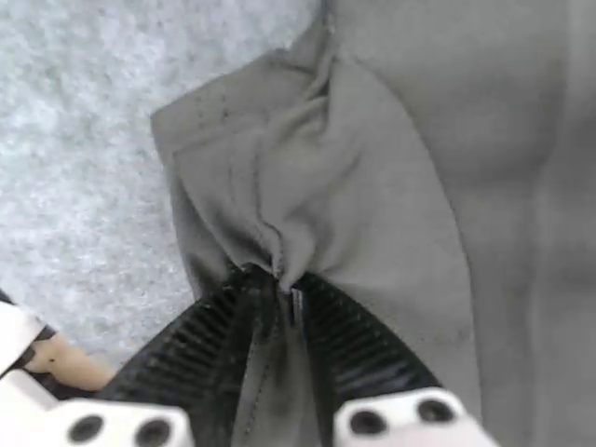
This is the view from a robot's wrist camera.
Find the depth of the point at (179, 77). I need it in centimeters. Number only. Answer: 9.2
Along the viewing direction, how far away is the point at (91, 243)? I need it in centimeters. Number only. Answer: 11.4
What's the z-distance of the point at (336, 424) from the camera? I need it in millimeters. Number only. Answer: 75
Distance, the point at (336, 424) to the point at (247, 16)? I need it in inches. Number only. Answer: 3.1
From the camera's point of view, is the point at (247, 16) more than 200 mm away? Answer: No.
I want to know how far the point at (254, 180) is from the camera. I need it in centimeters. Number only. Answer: 10.0
